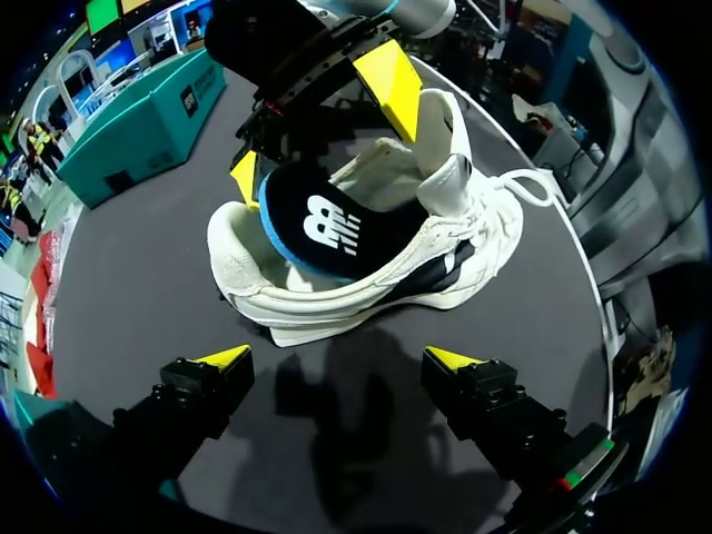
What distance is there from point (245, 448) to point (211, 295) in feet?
0.503

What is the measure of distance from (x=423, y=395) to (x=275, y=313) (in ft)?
0.476

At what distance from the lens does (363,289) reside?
0.402ft

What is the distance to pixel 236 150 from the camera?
0.977 feet

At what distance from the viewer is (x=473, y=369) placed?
0.237 feet

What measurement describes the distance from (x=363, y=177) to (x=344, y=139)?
20.6 centimetres

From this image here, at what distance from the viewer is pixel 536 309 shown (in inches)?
8.10

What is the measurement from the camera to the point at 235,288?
0.113m

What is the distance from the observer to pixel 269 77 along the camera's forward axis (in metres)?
0.114

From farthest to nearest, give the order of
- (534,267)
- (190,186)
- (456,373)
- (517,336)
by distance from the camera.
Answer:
1. (190,186)
2. (534,267)
3. (517,336)
4. (456,373)

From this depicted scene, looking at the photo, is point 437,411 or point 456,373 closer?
point 456,373

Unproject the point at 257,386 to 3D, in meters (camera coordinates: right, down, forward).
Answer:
(-0.078, 0.106, 0.175)

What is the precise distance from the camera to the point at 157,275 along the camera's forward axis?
8.37 inches

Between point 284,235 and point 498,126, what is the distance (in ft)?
1.836

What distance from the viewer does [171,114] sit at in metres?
0.223

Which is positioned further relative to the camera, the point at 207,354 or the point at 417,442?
the point at 207,354

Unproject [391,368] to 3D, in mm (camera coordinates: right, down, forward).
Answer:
(38, 89, 185)
